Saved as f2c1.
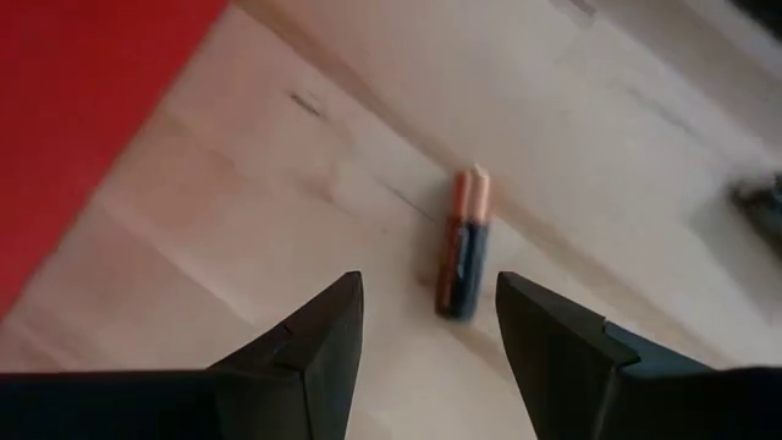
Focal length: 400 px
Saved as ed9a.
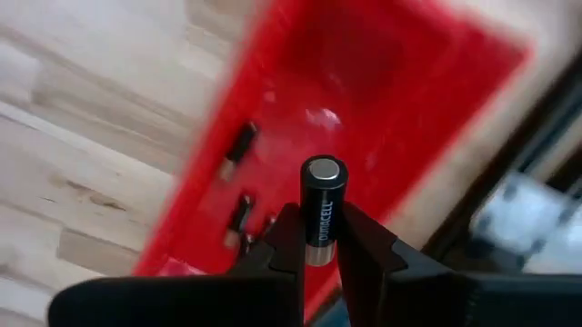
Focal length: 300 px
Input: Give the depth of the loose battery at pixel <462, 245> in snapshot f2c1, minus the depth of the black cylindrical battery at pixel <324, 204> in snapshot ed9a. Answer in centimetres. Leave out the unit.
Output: 4
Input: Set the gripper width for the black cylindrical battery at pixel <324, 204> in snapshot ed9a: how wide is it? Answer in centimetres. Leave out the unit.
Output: 1
